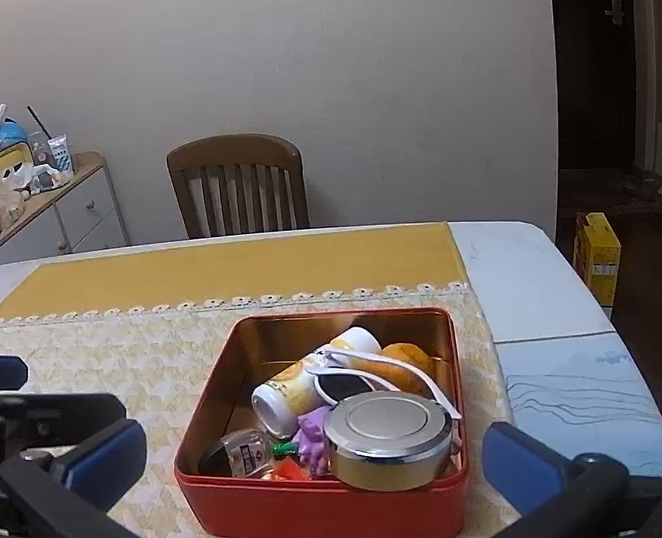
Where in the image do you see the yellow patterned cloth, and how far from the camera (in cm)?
(133, 359), 52.0 cm

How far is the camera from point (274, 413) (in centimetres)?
35.8

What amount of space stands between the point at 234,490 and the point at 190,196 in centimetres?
123.7

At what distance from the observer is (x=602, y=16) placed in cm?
241.9

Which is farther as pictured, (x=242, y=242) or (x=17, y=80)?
(x=17, y=80)

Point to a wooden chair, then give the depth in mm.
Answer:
(237, 185), 1376 mm

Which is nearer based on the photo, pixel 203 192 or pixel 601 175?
pixel 203 192

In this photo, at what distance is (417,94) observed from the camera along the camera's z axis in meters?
1.284

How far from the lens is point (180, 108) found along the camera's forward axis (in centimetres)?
133.0

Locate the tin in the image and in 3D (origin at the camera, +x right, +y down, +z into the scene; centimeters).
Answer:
[328, 509], at (-0.1, 14.0, 28.1)

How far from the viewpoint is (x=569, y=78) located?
2595 mm

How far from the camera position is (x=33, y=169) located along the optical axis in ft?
3.924

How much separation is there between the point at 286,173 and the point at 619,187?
7.073ft

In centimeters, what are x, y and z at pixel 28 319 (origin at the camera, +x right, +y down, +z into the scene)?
(-42.1, 6.4, 63.4)

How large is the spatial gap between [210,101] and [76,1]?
1.657 feet

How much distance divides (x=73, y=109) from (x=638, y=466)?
1.531m

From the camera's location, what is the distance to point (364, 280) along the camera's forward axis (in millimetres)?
598

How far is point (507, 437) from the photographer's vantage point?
0.371 ft

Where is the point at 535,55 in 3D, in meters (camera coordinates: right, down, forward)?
(0.538, -0.566, 1.209)

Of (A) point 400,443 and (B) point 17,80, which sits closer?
(A) point 400,443
